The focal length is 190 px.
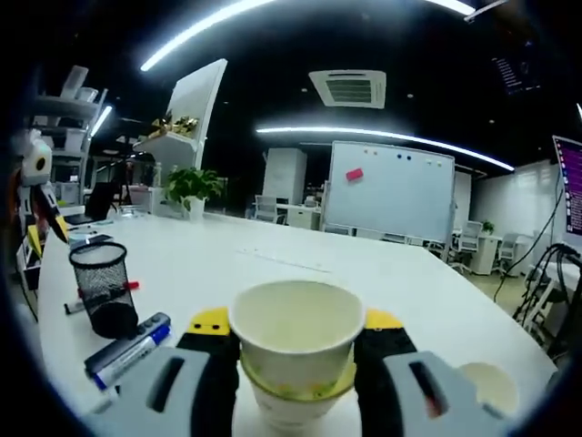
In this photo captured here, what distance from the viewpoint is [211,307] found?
0.253 metres

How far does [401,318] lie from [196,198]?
1097 millimetres

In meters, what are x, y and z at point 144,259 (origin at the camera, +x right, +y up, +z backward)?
(-0.380, -0.100, -0.345)

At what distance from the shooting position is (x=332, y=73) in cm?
181.8

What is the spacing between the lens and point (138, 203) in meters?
0.973

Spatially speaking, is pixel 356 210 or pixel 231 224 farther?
pixel 356 210

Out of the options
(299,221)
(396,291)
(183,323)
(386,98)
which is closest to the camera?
(183,323)

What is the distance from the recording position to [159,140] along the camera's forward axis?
1.039 meters

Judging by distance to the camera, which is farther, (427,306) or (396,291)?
(396,291)

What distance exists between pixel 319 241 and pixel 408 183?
0.775 meters

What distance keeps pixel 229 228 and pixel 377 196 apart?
94.1 cm

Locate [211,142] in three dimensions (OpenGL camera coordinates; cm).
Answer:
(-260.4, 225.0, -489.9)

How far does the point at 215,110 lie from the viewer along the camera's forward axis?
3.319m

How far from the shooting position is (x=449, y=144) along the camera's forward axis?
10.171 ft

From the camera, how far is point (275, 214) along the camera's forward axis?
352.2 centimetres

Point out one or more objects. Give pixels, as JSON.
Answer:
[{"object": "pen holder", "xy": [102, 287]}, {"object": "blue marker", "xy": [128, 354]}]

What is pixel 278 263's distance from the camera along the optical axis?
1.678 feet

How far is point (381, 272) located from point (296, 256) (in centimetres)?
26.5
